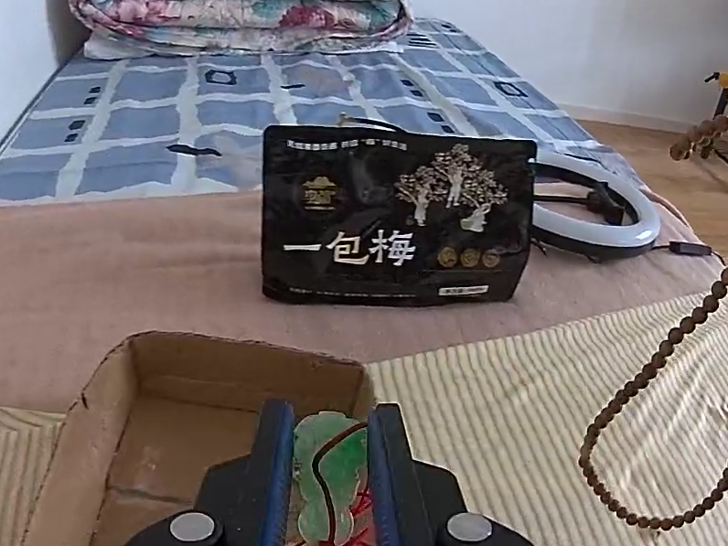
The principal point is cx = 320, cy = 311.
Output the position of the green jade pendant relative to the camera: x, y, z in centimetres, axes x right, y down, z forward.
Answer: (0.1, 4.3, 12.0)
